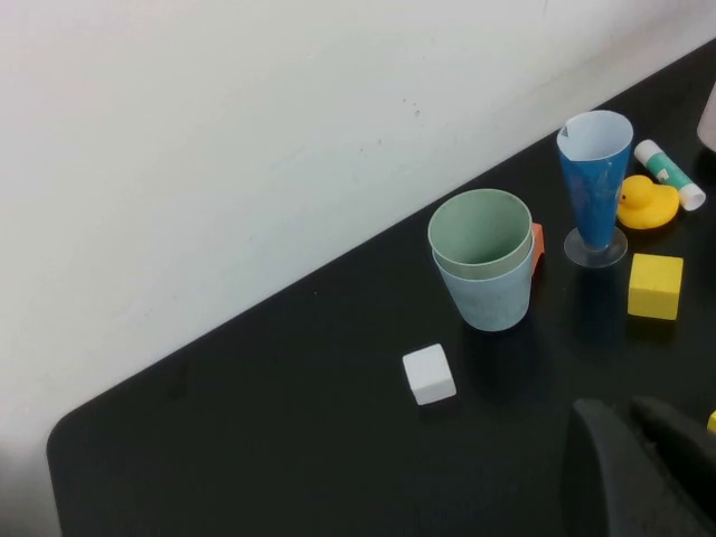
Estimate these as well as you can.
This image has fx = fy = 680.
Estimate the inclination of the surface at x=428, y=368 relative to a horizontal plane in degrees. 2°
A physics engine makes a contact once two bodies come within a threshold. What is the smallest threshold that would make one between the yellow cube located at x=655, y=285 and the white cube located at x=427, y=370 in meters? 0.15 m
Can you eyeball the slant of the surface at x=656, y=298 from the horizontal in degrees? 89°
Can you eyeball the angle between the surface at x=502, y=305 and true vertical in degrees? 11°
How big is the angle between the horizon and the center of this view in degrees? 44°
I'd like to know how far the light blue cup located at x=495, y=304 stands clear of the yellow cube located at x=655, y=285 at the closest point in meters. 0.07 m
